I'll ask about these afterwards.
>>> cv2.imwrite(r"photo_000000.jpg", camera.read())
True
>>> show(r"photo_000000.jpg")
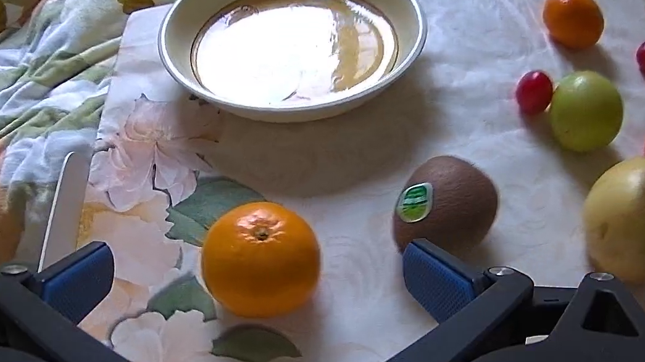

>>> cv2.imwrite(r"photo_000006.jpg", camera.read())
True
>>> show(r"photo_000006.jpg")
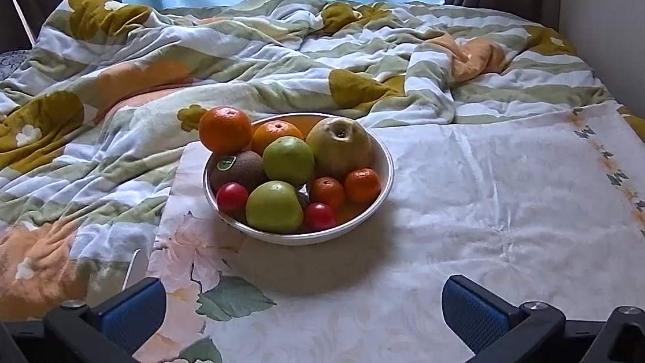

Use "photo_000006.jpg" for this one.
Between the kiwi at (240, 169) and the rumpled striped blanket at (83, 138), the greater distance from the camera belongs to the rumpled striped blanket.
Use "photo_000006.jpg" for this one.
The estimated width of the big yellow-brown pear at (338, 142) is 6.0 cm.
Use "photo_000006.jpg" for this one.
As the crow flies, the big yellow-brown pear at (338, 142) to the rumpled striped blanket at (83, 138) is 72.3 cm.
